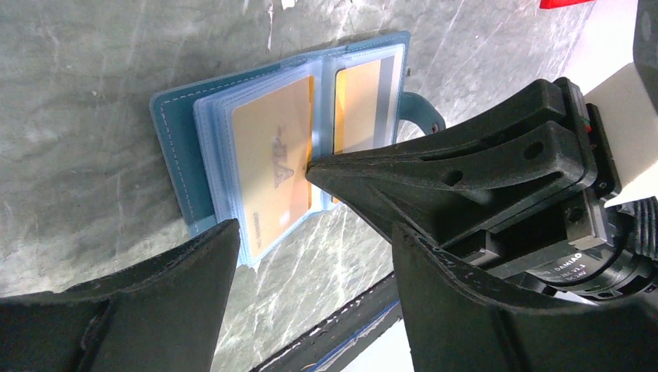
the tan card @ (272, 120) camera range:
15.0 cm
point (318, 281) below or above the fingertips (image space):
below
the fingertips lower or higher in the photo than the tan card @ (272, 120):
lower
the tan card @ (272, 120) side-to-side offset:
1.9 cm left
